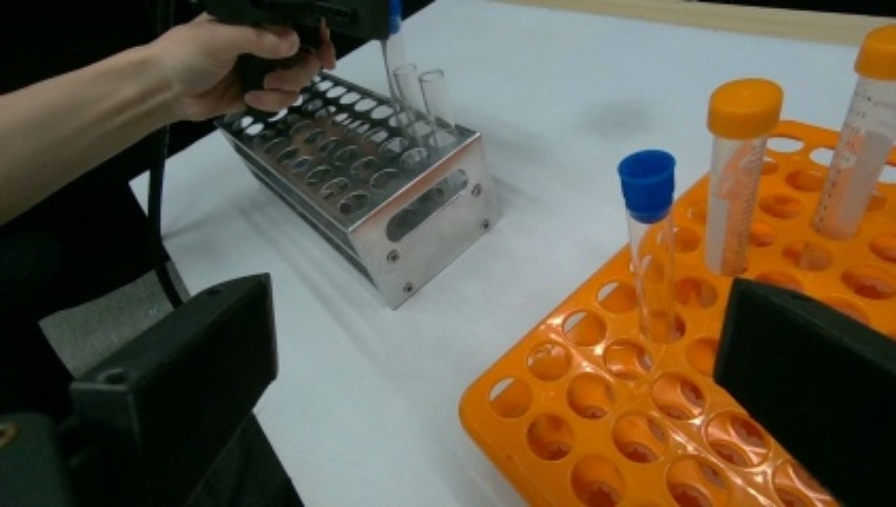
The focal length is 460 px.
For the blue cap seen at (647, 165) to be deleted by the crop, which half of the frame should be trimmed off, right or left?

right

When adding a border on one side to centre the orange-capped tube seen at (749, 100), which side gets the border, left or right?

right

